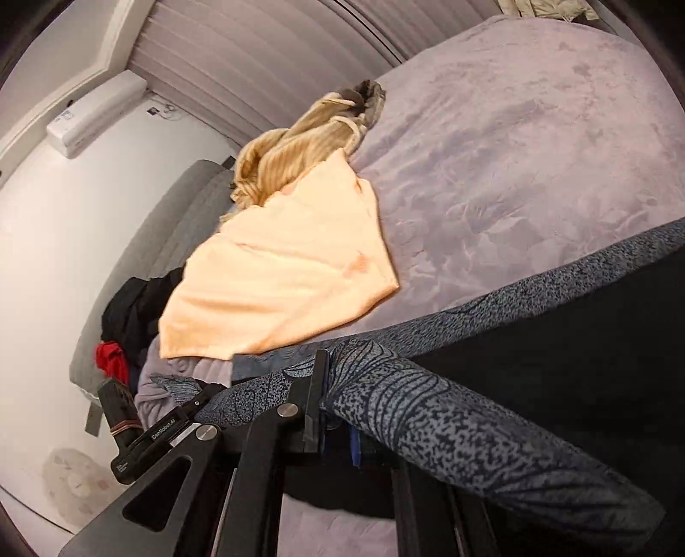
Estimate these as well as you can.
Prompt: Determine whether the point at x=314, y=250 is positioned at a distance of less than 800 mm from the camera. (yes/no)
Response: yes

Prompt: What distance separates the point at x=232, y=153 from the camera? Report lengths in millimetres.
Response: 1876

Prompt: Need to know how much deeper the point at x=192, y=179 is than the point at x=432, y=153. Report lengths in millimetres.
Response: 1111

Prompt: Is the point at x=227, y=101 more remote from the camera than the point at x=343, y=324? (yes/no)
Response: yes

Prompt: The point at x=544, y=226: more than 90 mm from the lens or not? (yes/no)
Response: yes

Prompt: Tell me how far it is between the point at x=232, y=153 and the point at x=343, y=324. Report lengths in millimetres.
Response: 2158

Prompt: Quick check: how far is the point at x=314, y=250 from the point at x=432, y=153? Report lengths in millimetres.
Response: 241

